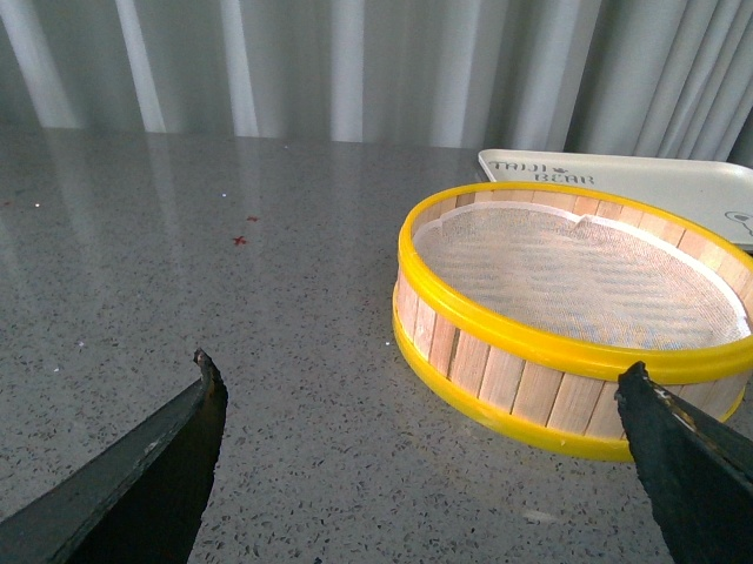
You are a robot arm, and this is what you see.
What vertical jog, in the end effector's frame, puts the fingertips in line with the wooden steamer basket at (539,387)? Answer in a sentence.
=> In the gripper's frame, the vertical correction needed to align with the wooden steamer basket at (539,387) is 8.0 centimeters down.
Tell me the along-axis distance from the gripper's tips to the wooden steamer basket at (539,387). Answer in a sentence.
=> The forward offset of the wooden steamer basket at (539,387) from the gripper's fingertips along the tool axis is 8.9 centimeters.
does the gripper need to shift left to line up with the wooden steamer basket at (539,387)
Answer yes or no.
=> no
